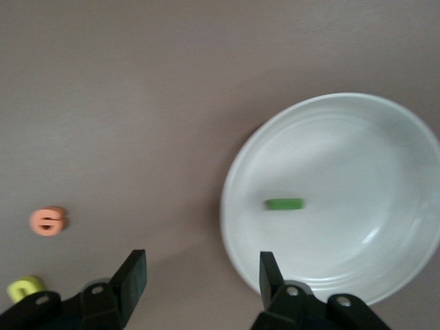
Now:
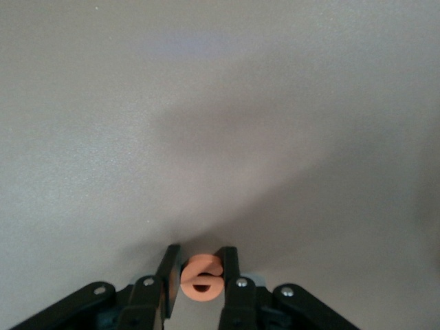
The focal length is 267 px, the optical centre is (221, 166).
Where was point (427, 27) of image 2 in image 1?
[189, 75]
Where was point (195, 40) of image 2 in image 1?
[38, 68]
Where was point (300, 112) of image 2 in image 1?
[106, 121]
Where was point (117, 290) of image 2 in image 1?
on the gripper
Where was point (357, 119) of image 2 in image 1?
[144, 129]
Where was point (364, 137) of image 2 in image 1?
[149, 141]
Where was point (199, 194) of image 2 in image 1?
[41, 168]
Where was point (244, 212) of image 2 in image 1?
[70, 182]
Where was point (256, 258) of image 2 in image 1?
[79, 213]
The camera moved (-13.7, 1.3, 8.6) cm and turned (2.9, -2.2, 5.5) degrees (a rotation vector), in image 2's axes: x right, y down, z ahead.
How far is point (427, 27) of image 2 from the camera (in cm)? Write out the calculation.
Same point in image 1: (189, 75)
Lens distortion: small
Corrected for the turn = (189, 75) rotated by (-2.9, 2.2, -5.5) degrees = (192, 93)
Parallax in x = 192 - 427 = -235 px
Pixels from centre = 192 - 221 = -29 px
Depth = (focal length * move right - pixels from centre * move ahead) / parallax = (267 * (-13.7) - (-29) * 8.6) / (-235) = (-3657.9 - (-249.4)) / (-235) = -3408.5 / (-235) = 14.5 cm
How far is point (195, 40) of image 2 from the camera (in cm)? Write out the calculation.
Same point in image 1: (38, 68)
Lens distortion: small
Corrected for the turn = (38, 68) rotated by (-2.9, 2.2, -5.5) degrees = (48, 102)
Parallax in x = 48 - 195 = -147 px
Pixels from centre = 48 - 221 = -173 px
Depth = (focal length * move right - pixels from centre * move ahead) / parallax = (267 * (-13.7) - (-173) * 8.6) / (-147) = (-3657.9 - (-1487.8)) / (-147) = -2170.1 / (-147) = 14.8 cm
